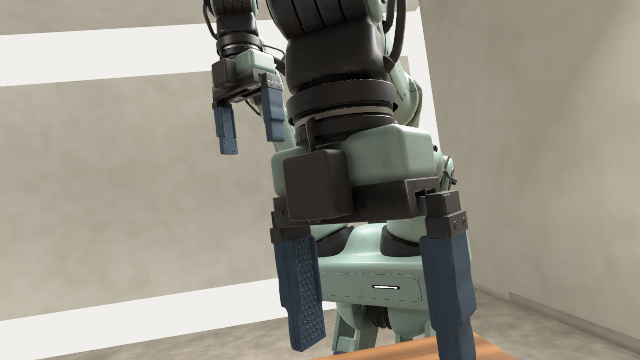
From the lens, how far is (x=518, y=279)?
2.781 metres

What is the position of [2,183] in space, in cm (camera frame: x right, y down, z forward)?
(-408.8, 4.5, 467.3)

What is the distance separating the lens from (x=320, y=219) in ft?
0.634

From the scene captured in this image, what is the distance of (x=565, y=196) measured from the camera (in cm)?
224.1

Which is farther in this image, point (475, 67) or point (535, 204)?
point (475, 67)

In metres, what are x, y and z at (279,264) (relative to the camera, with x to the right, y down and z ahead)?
(-0.028, 0.058, 0.250)

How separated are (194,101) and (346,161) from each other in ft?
17.324

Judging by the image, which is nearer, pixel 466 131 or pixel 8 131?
pixel 466 131

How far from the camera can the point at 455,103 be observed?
11.076ft

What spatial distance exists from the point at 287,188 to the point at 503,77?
2.929 meters

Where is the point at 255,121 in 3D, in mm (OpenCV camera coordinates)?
(-915, -830, 5147)

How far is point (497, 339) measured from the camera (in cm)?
226.9

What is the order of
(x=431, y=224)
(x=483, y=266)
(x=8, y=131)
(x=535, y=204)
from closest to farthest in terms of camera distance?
(x=431, y=224) → (x=535, y=204) → (x=483, y=266) → (x=8, y=131)

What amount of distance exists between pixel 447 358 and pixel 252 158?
504.3 centimetres

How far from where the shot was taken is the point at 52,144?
478.2 cm

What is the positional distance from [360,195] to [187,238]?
5121mm

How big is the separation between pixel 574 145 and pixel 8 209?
6.078 m

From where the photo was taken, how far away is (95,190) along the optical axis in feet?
15.785

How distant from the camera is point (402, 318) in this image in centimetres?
82.6

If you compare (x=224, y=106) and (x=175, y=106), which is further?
(x=175, y=106)

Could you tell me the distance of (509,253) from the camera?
2851 mm

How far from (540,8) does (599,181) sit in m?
1.119

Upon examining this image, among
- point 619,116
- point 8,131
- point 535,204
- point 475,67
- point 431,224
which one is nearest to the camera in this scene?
point 431,224
